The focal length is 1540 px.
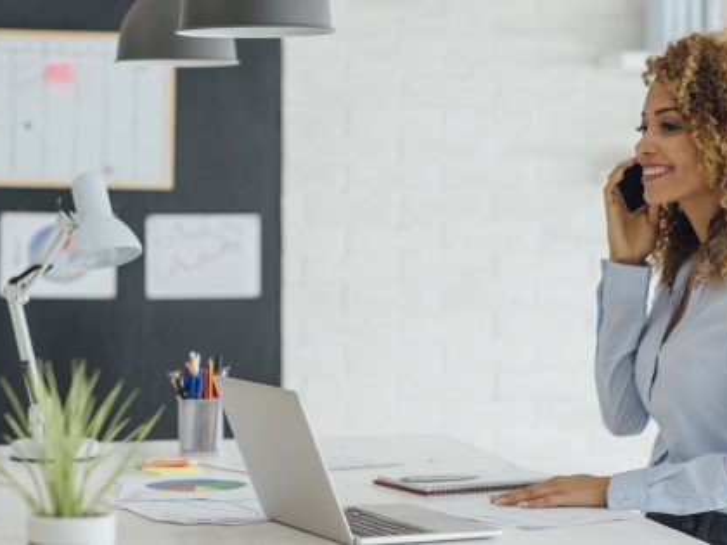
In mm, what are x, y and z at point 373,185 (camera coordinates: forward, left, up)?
(4223, -26, 237)

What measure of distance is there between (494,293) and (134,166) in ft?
3.43

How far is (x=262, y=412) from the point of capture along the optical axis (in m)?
2.12

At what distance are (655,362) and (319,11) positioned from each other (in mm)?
813

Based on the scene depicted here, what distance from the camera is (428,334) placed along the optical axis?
428 cm

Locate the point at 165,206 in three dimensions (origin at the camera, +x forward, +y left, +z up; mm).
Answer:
(4129, 529, 176)

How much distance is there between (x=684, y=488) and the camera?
2.31 m

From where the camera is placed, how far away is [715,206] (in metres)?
2.56

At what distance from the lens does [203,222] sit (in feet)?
13.6

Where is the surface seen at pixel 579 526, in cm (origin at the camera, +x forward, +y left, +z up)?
(216, -30, -36)

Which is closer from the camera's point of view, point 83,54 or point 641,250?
point 641,250

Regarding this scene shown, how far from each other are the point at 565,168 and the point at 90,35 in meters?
1.34

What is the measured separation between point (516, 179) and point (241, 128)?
30.4 inches

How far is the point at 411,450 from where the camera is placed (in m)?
3.04

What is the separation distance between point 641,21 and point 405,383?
3.95 ft

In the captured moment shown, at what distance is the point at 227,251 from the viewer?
4165mm

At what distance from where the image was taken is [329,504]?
1.99 metres

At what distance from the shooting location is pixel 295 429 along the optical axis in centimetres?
202

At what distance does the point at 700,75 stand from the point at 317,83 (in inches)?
72.5

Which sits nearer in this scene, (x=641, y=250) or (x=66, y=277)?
(x=641, y=250)

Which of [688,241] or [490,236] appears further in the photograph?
[490,236]
